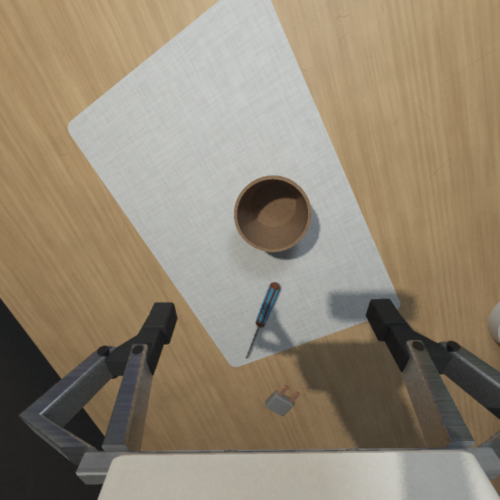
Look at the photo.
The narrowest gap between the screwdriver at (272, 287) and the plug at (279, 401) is 77mm.
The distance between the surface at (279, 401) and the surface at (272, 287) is 202mm.
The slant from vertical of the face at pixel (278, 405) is 90°.
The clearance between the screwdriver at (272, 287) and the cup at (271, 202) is 70mm.
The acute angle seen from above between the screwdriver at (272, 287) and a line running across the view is 73°.
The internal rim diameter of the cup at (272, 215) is 70mm.
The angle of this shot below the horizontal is 69°.
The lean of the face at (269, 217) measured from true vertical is 90°.
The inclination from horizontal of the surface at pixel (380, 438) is 0°.
